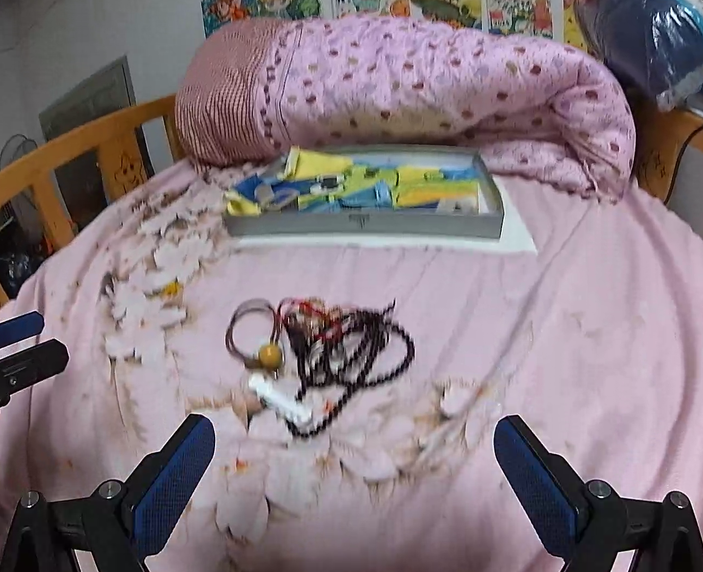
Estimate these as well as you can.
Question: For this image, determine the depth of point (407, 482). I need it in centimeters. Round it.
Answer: ~16 cm.

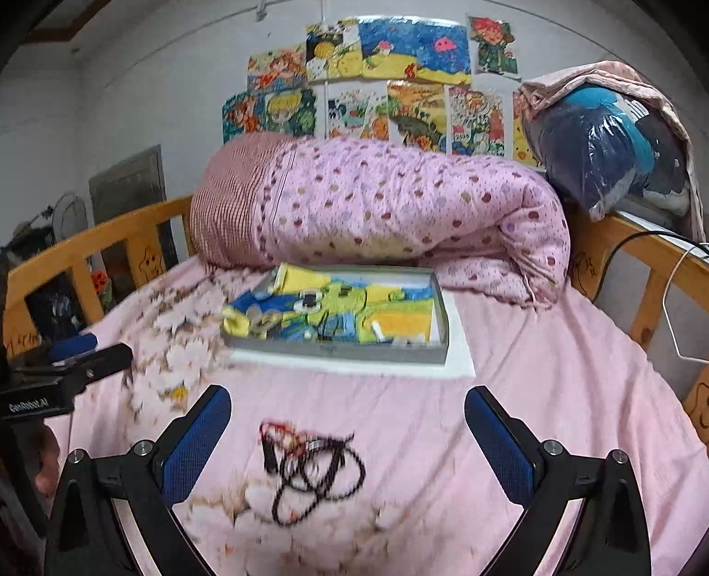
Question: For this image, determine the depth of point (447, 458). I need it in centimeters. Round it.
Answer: ~23 cm.

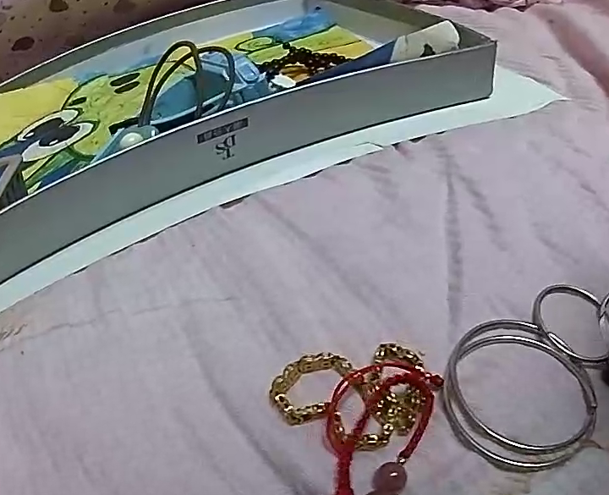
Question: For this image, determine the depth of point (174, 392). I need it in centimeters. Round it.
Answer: ~14 cm.

